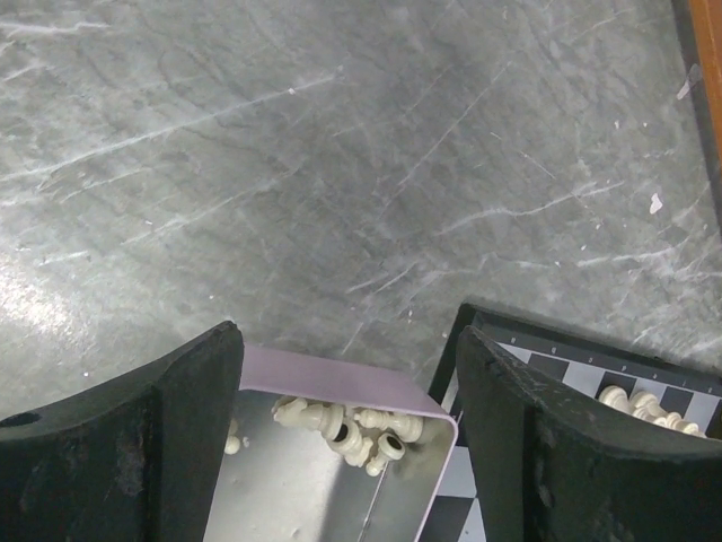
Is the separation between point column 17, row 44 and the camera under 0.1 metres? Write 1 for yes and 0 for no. 0
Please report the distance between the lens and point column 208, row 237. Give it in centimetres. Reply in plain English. Point column 208, row 237 appears at a camera distance of 21.9 centimetres.
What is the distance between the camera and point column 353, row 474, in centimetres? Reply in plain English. The estimated depth of point column 353, row 474 from the camera is 27.2 centimetres.
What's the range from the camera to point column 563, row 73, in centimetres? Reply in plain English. The z-distance from the camera to point column 563, row 73 is 26.4 centimetres.
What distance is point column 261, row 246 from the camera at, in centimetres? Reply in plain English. From where the picture was taken, point column 261, row 246 is about 22.9 centimetres away.
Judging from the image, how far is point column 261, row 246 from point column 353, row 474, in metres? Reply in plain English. As the crow flies, point column 261, row 246 to point column 353, row 474 is 0.139 metres.
